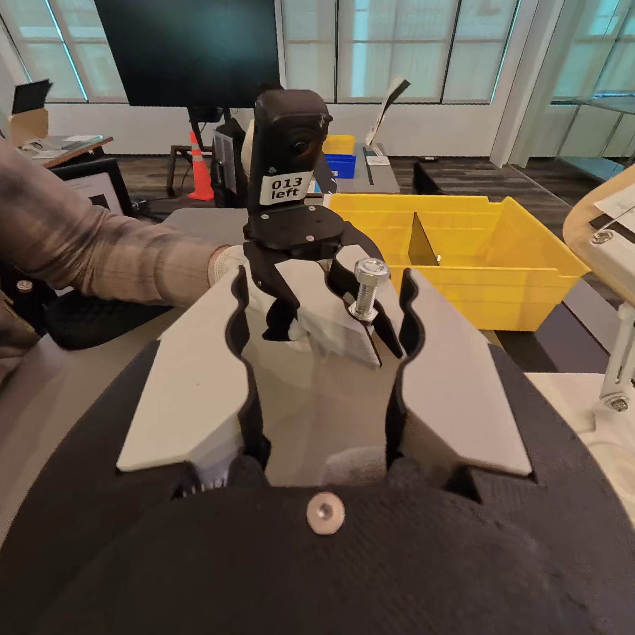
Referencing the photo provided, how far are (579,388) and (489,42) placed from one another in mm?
5478

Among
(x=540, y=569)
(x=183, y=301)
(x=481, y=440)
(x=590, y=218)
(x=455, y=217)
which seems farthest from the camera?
(x=455, y=217)

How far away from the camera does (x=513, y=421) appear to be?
0.069 m

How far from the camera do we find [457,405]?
0.072m

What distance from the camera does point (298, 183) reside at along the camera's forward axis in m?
0.229

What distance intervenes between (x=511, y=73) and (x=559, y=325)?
17.840ft

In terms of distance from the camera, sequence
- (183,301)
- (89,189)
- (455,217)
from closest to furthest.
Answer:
(183,301), (455,217), (89,189)

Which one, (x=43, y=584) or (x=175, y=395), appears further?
(x=175, y=395)

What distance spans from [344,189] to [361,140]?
3.252 meters

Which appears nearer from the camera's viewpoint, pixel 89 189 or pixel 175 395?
pixel 175 395

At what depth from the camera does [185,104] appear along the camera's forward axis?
10.672ft

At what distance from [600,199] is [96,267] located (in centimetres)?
53.0

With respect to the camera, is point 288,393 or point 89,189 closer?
point 288,393

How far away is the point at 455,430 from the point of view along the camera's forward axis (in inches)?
2.65

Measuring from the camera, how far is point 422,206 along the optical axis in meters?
0.482

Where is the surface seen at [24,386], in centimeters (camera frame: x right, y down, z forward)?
(-31.6, 7.4, 34.7)

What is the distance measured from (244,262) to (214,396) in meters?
0.235

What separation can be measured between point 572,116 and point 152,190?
5.802 metres

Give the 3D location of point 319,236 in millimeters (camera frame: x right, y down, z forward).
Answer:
(2, -60, 224)

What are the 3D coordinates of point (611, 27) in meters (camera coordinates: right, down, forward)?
(3.653, -3.599, 3.565)

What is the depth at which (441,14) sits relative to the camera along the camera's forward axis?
3.697 metres

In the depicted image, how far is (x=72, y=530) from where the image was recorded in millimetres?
54

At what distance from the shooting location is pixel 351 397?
1.077ft
